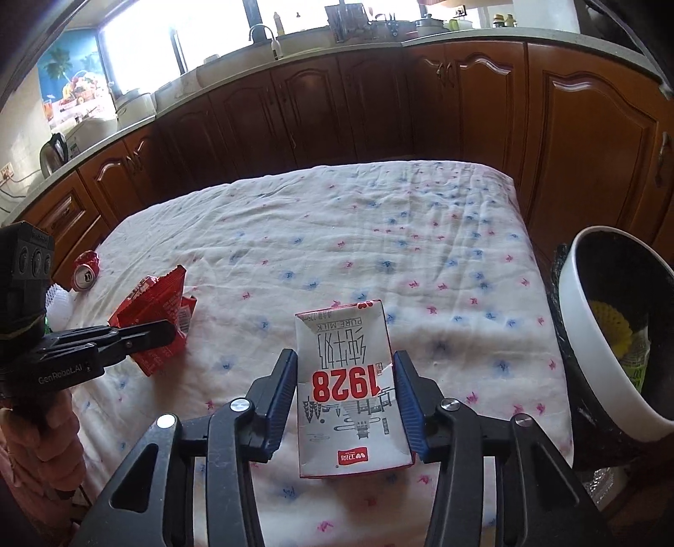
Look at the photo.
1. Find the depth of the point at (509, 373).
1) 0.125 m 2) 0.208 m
1
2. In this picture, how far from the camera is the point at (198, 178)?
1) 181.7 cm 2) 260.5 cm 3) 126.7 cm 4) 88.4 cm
3
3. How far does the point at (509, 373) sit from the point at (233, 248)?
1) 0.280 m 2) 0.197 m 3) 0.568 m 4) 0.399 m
1
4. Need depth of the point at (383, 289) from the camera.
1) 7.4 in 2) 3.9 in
1
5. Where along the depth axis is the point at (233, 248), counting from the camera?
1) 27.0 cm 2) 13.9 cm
1
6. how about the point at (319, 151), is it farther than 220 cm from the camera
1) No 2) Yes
1
